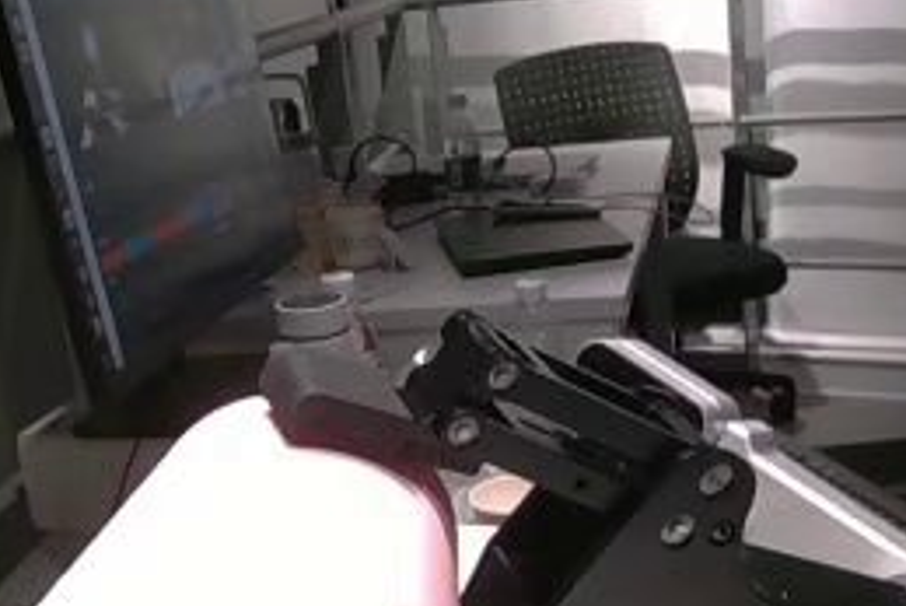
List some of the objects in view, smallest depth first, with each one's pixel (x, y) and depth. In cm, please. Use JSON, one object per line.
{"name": "white desk", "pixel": [407, 306], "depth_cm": 160.7}
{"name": "black laptop", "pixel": [470, 239], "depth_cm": 187.6}
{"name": "black office chair", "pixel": [585, 92], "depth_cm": 302.7}

